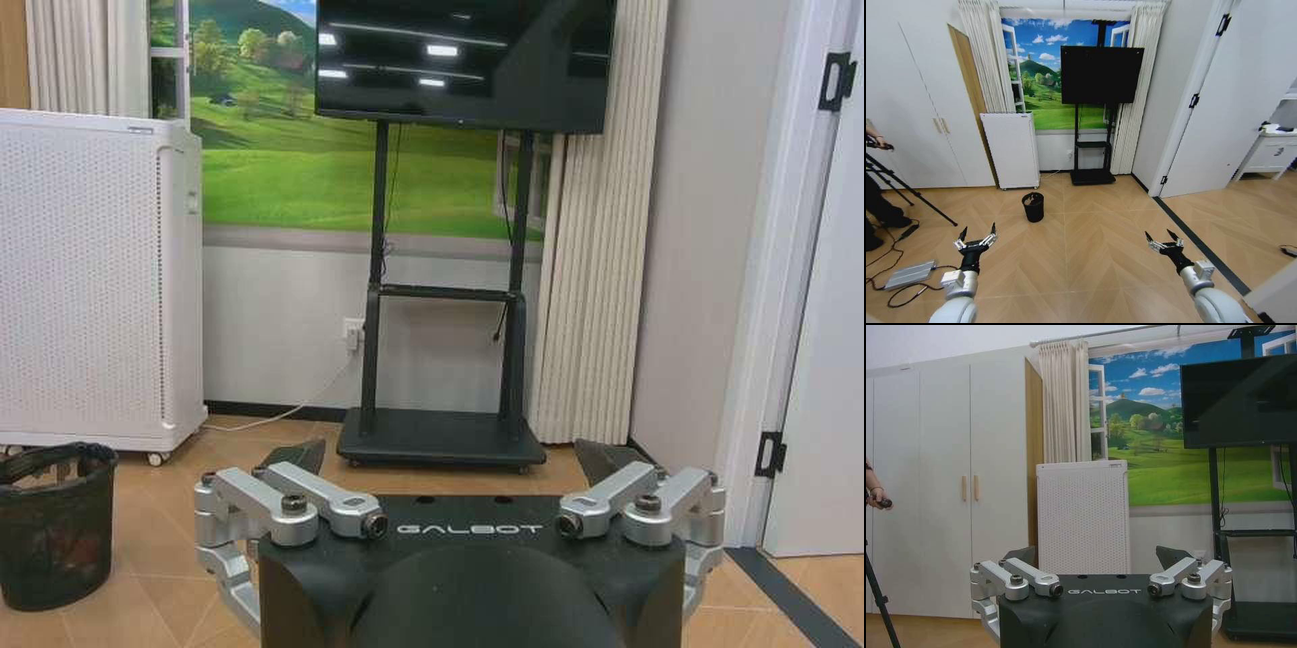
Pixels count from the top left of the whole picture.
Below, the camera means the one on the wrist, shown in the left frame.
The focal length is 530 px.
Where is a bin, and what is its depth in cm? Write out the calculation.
Location: (53, 520)
Edge pixels: (58, 446), (58, 606)
Size in pixels = 606 − 446 = 160 px
Physical size ≈ 32.6 cm
Depth = focal length × physical size / size in pixels = 530 × 32.6 / 160 = 108.0 cm
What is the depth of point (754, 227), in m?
1.318
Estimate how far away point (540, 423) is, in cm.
200.7
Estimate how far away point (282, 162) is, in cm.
197.9
